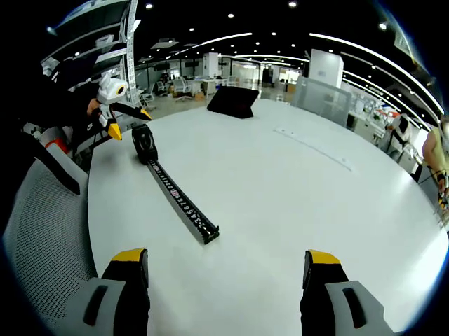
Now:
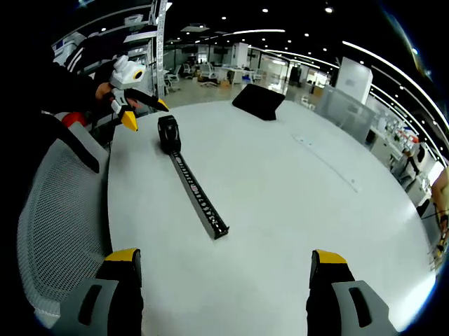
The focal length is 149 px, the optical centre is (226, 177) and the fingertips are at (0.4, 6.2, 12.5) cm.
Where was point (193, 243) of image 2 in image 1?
[182, 249]
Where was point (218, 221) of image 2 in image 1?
[205, 223]
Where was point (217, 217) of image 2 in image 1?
[203, 219]
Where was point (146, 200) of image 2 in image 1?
[126, 211]
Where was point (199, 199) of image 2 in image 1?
[181, 203]
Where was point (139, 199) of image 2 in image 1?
[118, 212]
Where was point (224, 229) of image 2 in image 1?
[213, 231]
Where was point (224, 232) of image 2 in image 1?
[214, 234]
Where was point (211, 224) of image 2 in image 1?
[198, 227]
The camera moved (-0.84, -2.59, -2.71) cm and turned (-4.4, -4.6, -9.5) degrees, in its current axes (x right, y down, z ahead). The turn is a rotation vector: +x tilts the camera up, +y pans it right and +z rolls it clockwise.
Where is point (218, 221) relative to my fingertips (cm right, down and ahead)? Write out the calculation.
Match in image 1: (205, 223)
Lens distortion: small
With the camera's turn undone = (205, 223) rotated by (4.4, 4.6, 9.5) degrees = (211, 207)
Parallax in y = 207 - 221 = -14 px
Pixels from centre = 207 - 177 = 30 px
Depth = (focal length * move down - pixels from centre * move ahead) / parallax = (149 * (-2.59) - 30 * (-2.71)) / (-14) = (-385.91 - (-81.3)) / (-14) = -304.61 / (-14) = 21.8 cm
Right of the camera: about -1.2 cm
Down from the camera: about 6.6 cm
From the fingertips = (right, down, depth) - fingertips = (-1.2, 6.6, 21.8) - (0.4, 6.2, 12.5) = (-1.6, 0.4, 9.3) cm
Is that point where the fingertips would close? no
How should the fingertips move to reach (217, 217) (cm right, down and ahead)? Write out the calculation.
Match in image 1: (203, 219)
Lens distortion: small
With the camera's turn undone = (203, 219) rotated by (4.4, 4.6, 9.5) degrees = (210, 203)
Parallax in y = 203 - 217 = -14 px
Pixels from centre = 203 - 177 = 26 px
Depth = (focal length * move down - pixels from centre * move ahead) / parallax = (149 * (-2.59) - 26 * (-2.71)) / (-14) = (-385.91 - (-70.46)) / (-14) = -315.45 / (-14) = 22.5 cm
Right of the camera: about -1.5 cm
Down from the camera: about 6.2 cm
From the fingertips = (right, down, depth) - fingertips = (-1.5, 6.2, 22.5) - (0.4, 6.2, 12.5) = (-1.9, 0.0, 10.0) cm
Is that point where the fingertips would close? no
